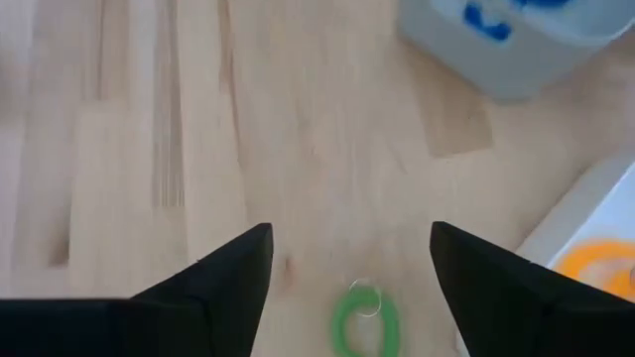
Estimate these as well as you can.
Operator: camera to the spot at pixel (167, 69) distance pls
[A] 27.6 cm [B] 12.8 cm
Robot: [A]
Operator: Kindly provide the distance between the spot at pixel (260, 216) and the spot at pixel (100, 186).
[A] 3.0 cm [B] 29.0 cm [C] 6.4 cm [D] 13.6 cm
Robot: [D]
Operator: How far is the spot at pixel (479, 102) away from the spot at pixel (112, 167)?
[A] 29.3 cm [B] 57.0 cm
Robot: [A]
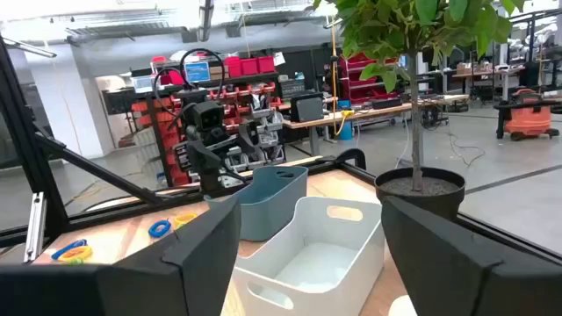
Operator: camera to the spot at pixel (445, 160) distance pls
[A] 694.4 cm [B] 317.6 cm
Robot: [B]
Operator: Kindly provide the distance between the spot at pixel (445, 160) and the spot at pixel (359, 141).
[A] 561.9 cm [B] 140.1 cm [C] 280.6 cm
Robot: [B]
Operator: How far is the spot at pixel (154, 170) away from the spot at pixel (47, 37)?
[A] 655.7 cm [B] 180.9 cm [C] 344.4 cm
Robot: [C]
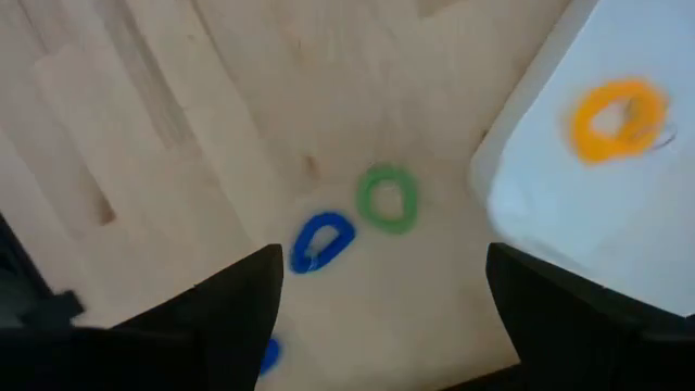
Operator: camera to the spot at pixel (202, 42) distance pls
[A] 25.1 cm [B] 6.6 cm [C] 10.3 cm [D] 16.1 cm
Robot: [A]
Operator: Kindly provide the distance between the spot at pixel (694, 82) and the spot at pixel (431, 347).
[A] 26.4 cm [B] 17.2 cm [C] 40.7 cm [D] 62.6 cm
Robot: [A]
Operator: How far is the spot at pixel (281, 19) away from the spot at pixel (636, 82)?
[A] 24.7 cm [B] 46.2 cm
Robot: [A]
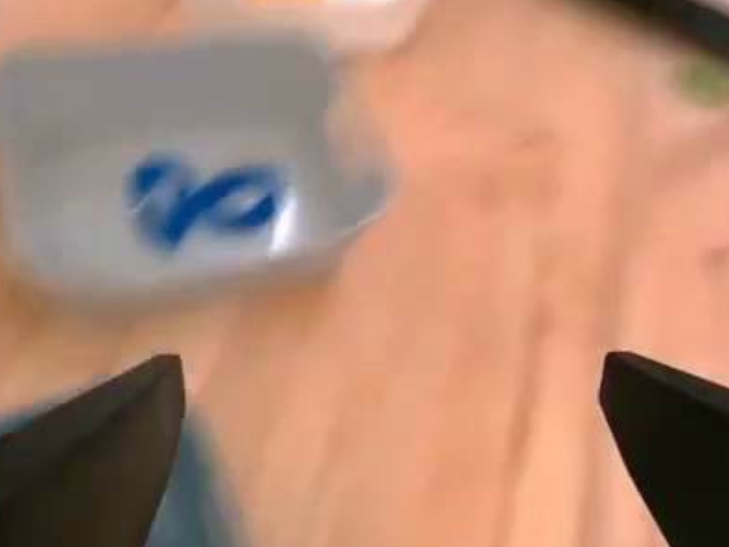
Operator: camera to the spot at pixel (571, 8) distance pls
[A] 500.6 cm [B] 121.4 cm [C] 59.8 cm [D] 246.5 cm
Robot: [C]
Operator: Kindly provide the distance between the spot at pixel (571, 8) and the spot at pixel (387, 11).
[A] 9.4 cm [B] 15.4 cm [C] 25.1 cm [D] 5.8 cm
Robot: [C]
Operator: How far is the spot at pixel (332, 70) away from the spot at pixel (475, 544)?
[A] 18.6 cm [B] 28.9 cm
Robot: [B]
